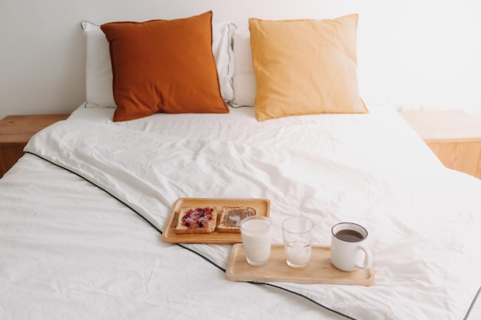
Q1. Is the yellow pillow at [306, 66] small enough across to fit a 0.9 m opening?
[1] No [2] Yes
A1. 2

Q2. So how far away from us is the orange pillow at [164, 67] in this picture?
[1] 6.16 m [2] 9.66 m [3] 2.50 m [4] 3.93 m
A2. 3

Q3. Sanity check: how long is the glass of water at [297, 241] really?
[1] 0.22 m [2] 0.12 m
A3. 2

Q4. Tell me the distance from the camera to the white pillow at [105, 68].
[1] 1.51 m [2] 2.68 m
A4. 2

